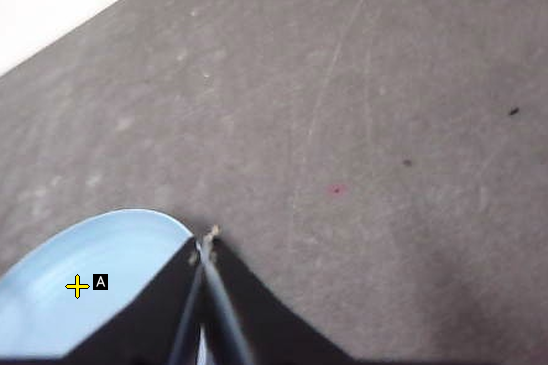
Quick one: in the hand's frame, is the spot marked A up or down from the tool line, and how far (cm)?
down by 13.5
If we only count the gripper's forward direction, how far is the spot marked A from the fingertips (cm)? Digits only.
17.4
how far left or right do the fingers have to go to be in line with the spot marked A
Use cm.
left by 7.8
